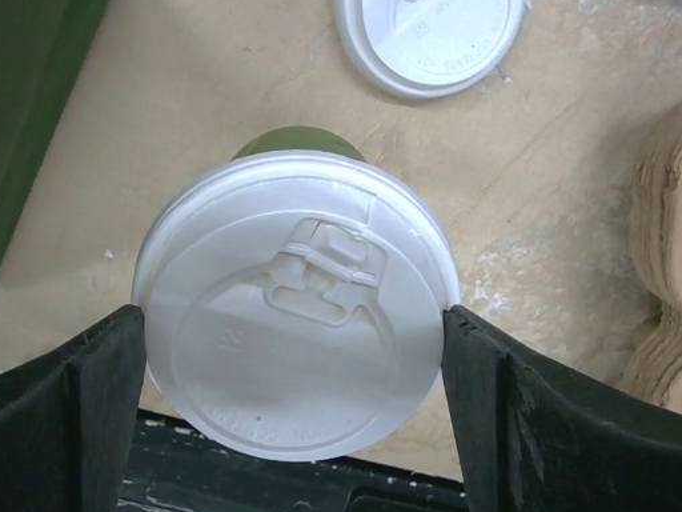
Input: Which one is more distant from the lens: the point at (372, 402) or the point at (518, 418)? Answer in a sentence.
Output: The point at (372, 402) is more distant.
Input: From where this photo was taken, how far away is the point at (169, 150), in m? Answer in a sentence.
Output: That's 0.311 metres.
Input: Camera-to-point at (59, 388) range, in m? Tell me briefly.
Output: About 0.091 metres.
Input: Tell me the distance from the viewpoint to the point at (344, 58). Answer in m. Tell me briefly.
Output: About 0.300 metres.
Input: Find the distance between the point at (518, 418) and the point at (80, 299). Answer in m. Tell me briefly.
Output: 0.300 metres or so.
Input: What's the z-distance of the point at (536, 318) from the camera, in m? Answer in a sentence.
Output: I'd say 0.345 metres.
